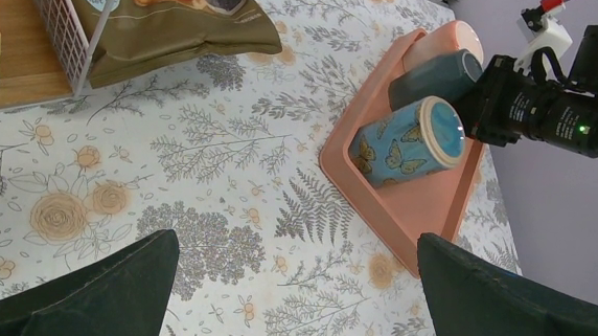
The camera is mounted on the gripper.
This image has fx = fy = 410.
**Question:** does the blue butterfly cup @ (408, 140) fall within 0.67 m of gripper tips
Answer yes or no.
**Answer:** yes

